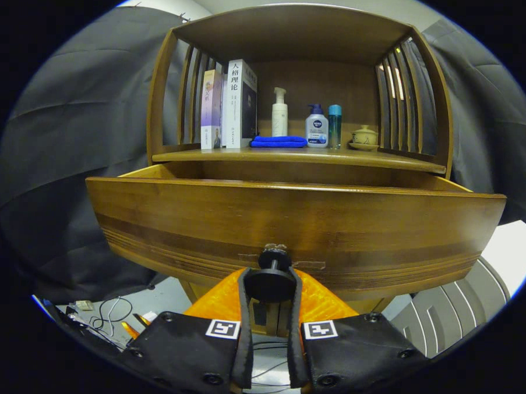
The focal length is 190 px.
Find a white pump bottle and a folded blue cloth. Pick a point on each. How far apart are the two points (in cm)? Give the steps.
White pump bottle: pixel (279, 113), depth ≈ 46.9 cm
Folded blue cloth: pixel (279, 142), depth ≈ 43.7 cm
Offset in the image plane ≈ 10.8 cm
Depth offset = 46.9 − 43.7 = 3.2 cm
Distance = √(offset in the image plane² + depth offset²) = √(10.8² + 3.2²) = 11.3 cm
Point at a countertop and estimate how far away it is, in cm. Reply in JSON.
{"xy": [299, 155], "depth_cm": 26.9}
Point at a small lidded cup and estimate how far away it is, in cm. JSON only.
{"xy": [364, 135], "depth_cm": 46.2}
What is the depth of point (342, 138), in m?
0.562
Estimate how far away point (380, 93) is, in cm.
45.7
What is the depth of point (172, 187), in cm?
15.3
